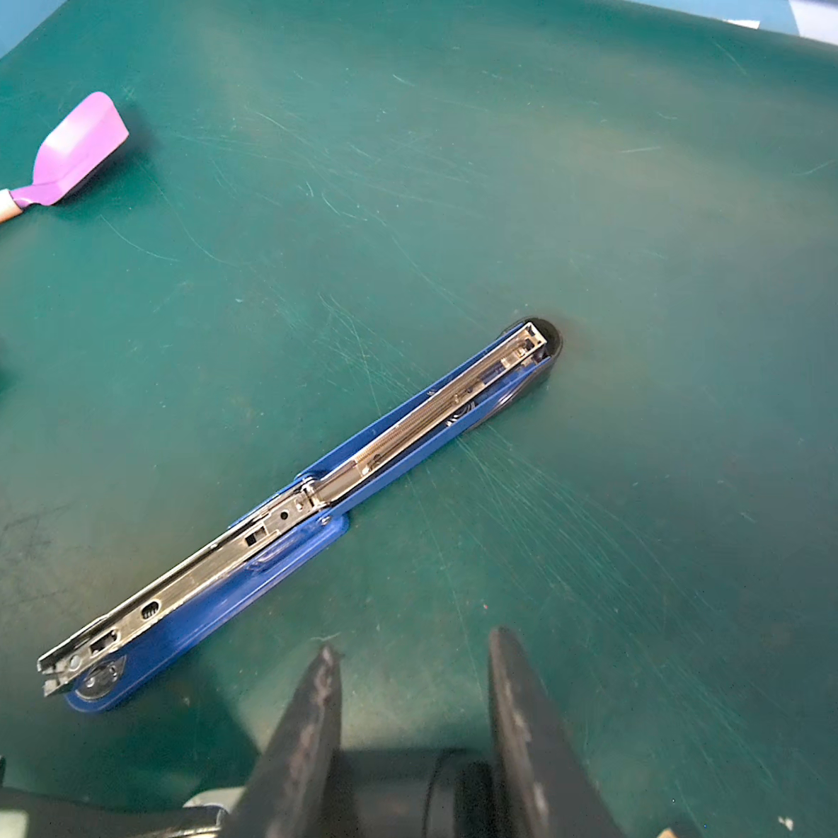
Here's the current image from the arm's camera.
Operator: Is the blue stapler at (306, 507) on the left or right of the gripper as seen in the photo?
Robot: left
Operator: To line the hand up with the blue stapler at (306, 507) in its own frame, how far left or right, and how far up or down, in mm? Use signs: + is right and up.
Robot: [-43, -60]
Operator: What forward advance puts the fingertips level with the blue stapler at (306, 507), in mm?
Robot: 115
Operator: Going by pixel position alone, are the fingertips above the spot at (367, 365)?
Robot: no
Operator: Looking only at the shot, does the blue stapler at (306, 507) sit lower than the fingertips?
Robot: no
